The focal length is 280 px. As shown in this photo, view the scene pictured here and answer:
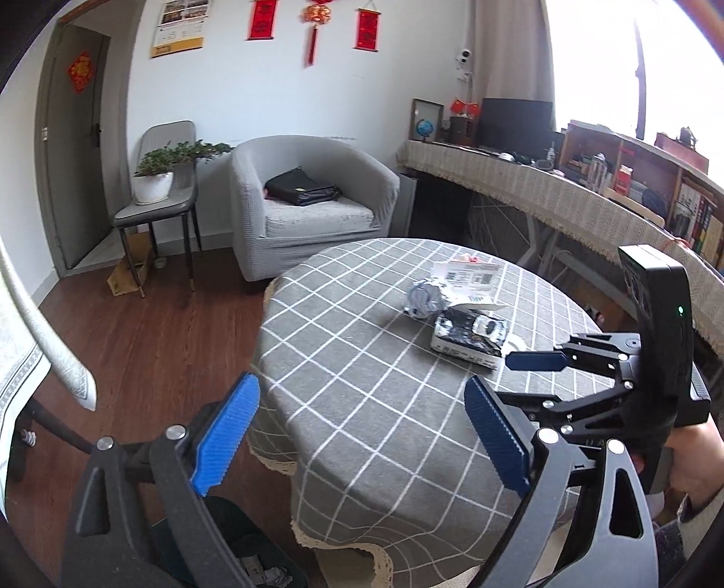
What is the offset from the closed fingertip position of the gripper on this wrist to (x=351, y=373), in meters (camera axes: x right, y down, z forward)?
(-0.007, 0.029, 0.104)

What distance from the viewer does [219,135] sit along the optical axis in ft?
3.937

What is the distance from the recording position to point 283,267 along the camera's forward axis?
1.125 m

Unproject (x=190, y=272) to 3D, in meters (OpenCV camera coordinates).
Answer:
(-0.798, -0.126, 1.134)

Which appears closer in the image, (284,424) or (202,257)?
(284,424)

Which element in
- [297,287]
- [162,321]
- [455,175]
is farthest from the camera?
[455,175]

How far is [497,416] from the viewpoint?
82 millimetres

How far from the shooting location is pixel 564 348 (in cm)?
17.8

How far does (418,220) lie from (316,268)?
4.659 feet

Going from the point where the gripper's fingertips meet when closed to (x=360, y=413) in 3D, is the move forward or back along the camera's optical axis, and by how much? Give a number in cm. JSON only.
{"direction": "forward", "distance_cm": 7.1}

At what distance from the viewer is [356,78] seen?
126.6 cm

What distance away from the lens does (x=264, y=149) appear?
1228 millimetres

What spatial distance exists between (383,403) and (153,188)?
1360 mm

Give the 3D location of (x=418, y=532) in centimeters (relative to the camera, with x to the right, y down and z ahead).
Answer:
(4.0, 15.7, 13.6)

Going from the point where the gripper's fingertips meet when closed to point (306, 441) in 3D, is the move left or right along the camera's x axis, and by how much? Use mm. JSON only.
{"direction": "left", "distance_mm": 37}

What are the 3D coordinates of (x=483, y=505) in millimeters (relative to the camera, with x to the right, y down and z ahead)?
(85, 141, 137)

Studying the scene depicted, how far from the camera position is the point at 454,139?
1557 millimetres

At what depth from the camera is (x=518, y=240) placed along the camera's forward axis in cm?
140.3

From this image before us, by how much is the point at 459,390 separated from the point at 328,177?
1368mm

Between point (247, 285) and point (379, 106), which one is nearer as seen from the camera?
point (247, 285)

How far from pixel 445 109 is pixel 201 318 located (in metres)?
1.930

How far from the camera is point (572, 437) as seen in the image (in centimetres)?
9.9

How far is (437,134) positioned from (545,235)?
1016mm

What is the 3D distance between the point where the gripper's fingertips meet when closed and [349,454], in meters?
0.083

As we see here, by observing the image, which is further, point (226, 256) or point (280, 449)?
point (226, 256)

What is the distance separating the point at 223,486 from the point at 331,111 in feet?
5.848

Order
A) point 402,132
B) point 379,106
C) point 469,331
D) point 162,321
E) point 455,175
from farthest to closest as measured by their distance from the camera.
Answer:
point 402,132, point 379,106, point 455,175, point 162,321, point 469,331
